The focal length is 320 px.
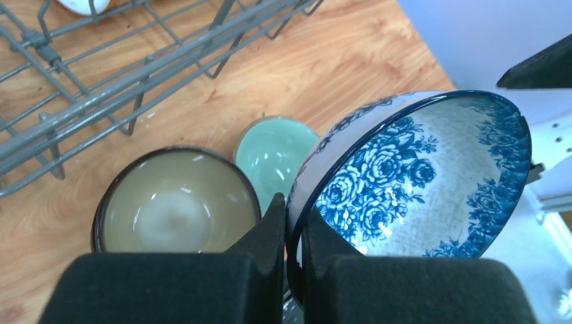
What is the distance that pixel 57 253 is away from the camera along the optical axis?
0.259m

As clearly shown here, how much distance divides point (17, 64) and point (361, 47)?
1.530ft

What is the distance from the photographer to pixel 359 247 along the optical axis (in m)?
0.167

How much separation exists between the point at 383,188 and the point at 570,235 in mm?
852

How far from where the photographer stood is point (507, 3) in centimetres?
57.9

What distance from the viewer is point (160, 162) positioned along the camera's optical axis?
224 mm

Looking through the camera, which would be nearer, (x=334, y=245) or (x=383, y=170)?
(x=334, y=245)

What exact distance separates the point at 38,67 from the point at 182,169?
0.506 feet

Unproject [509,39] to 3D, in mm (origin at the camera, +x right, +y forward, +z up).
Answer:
(444, 603, 243)

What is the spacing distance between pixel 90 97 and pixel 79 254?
17.6cm

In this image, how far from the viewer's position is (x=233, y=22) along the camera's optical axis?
221 mm

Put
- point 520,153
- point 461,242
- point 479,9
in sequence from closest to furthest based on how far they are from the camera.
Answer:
1. point 520,153
2. point 461,242
3. point 479,9

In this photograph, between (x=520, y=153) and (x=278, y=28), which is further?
(x=278, y=28)

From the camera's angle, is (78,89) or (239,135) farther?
(239,135)

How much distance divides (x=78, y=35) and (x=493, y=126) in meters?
0.370

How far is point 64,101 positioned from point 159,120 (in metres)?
0.083

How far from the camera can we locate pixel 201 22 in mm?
395

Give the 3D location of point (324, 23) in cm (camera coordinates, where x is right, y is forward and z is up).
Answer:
(6.5, 51.6, 22.9)

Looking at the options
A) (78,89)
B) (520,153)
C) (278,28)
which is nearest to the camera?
(520,153)

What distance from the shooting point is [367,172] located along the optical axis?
16.5cm

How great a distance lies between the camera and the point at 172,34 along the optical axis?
0.333 meters

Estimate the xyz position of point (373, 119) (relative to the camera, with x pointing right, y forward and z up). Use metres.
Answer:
(0.030, 0.106, 0.015)

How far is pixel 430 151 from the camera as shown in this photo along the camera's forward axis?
0.162 meters
